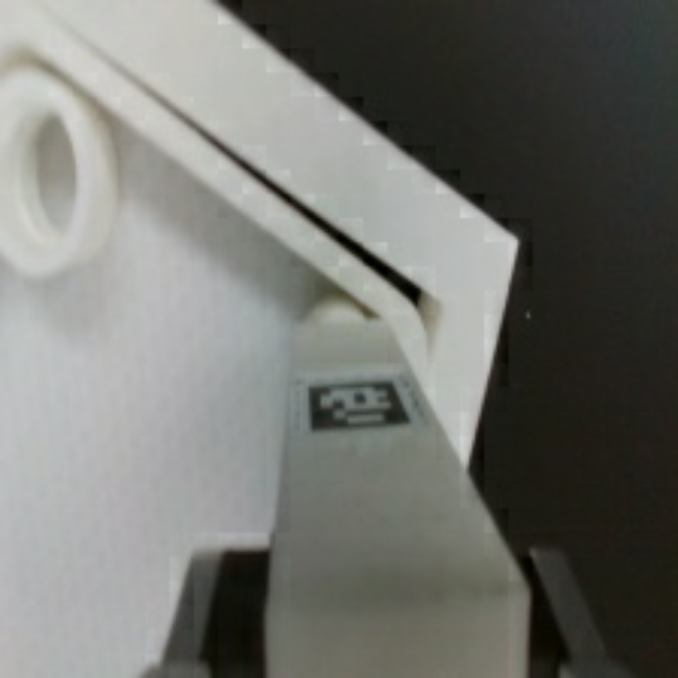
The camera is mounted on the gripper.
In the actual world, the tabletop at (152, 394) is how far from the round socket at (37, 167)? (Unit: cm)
5.8 centimetres
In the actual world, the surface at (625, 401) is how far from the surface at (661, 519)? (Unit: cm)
3.6 centimetres
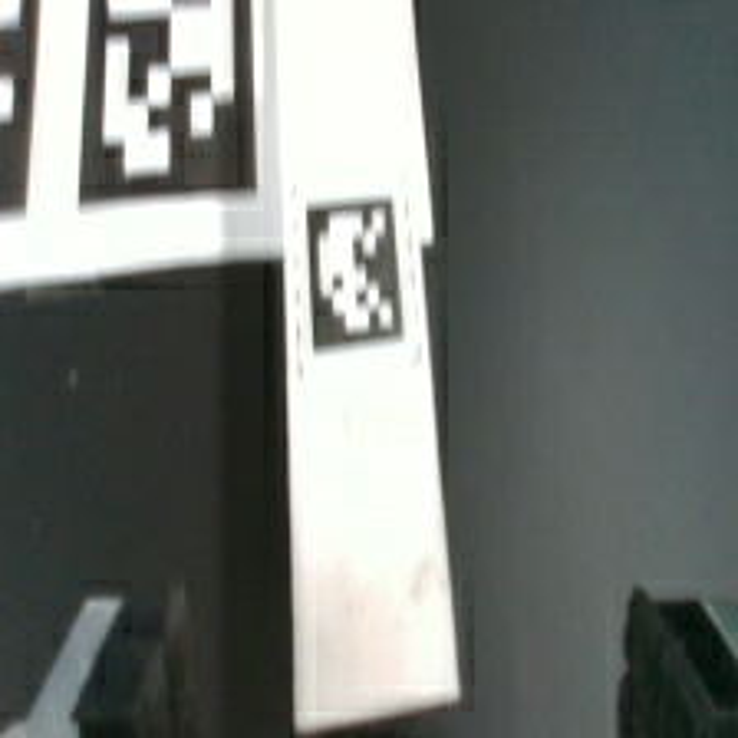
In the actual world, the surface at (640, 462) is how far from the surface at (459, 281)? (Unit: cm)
5.7 centimetres
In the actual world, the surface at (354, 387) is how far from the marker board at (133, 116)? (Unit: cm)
8.8 centimetres
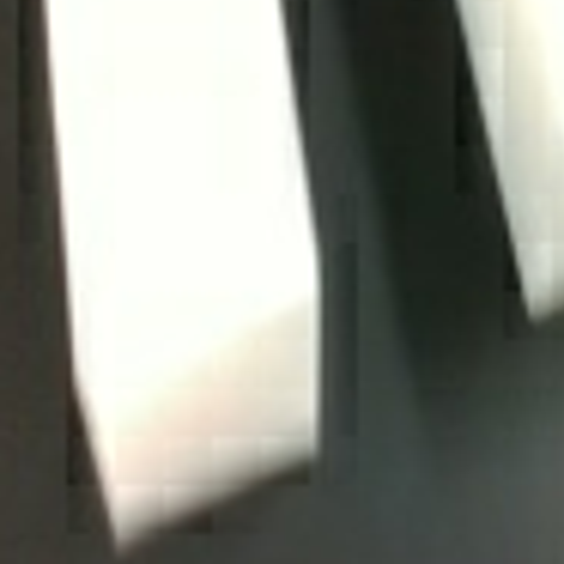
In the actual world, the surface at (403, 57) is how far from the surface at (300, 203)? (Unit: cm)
4.9 centimetres
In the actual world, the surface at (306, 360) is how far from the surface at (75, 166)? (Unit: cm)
3.4 centimetres
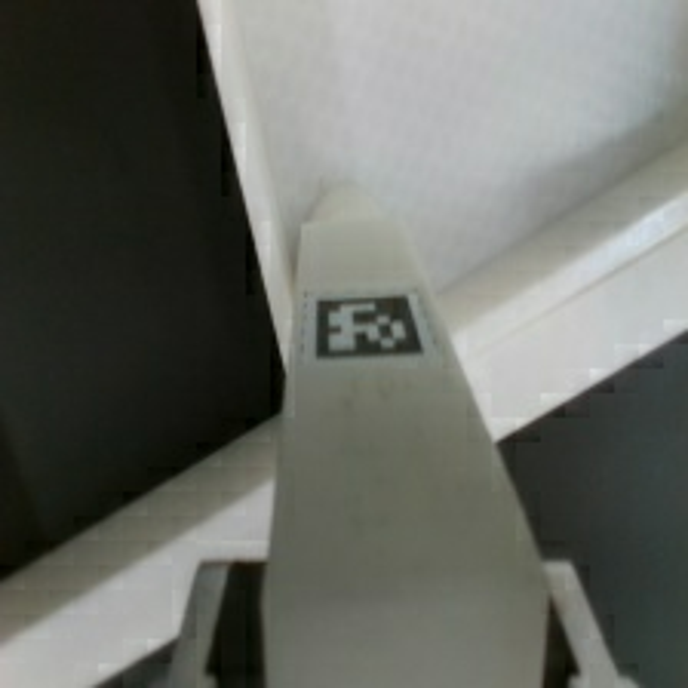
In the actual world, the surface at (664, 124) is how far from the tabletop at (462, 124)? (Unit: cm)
7.9 centimetres
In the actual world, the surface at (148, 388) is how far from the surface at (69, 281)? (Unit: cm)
3.4 centimetres
